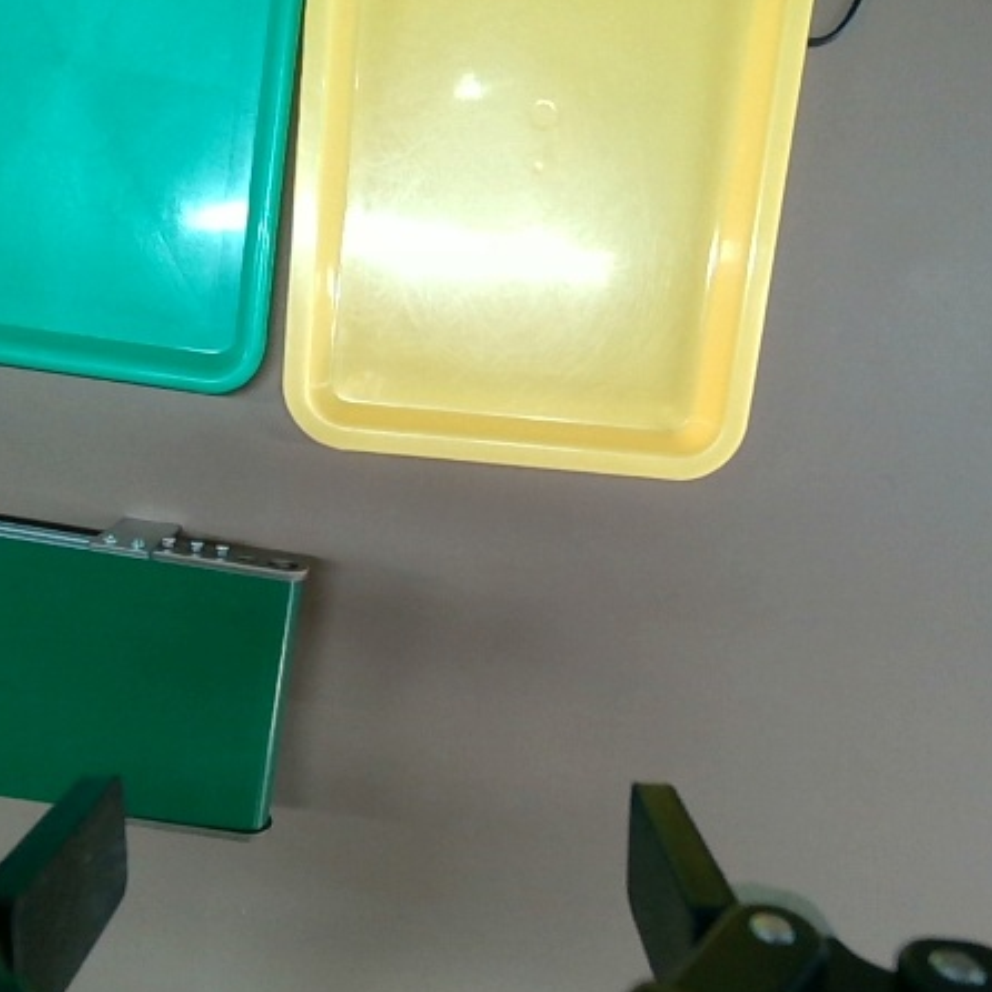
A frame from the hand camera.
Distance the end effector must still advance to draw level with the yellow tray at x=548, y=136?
34.8 centimeters
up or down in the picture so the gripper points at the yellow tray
up
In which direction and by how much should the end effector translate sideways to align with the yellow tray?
right by 7.4 centimeters
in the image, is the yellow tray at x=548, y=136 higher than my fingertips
yes
